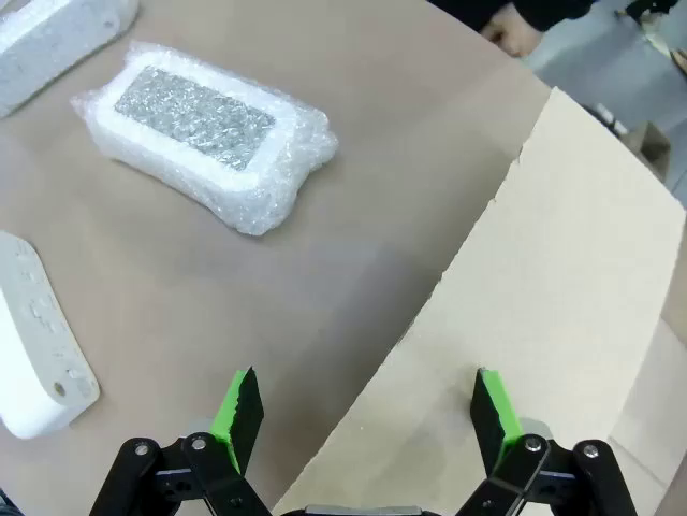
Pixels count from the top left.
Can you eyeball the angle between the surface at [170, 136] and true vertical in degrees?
89
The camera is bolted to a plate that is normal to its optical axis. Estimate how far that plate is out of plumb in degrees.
78
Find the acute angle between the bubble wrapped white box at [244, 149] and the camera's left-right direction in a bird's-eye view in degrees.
29
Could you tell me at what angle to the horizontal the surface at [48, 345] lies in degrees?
88
